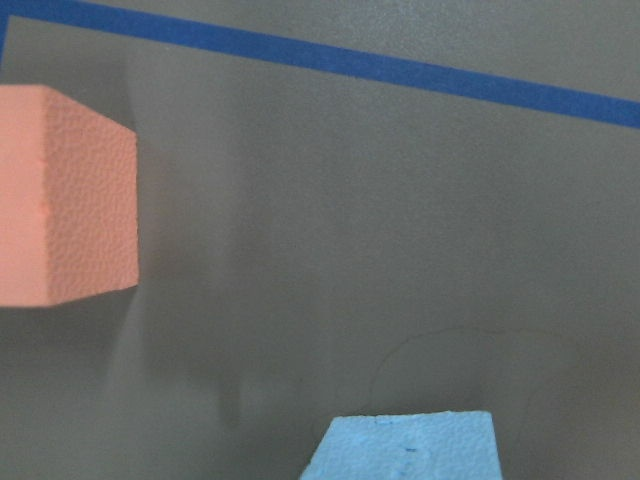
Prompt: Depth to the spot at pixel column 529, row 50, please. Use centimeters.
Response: About 17.9 cm.

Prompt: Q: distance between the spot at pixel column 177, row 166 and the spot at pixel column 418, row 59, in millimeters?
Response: About 104 mm.

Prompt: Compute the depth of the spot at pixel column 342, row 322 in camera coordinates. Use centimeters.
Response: About 18.3 cm.

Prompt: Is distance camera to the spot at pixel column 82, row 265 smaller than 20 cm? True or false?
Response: True.

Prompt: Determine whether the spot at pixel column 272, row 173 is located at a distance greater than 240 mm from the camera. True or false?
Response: False.

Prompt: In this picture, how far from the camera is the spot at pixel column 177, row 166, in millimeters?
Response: About 183 mm.

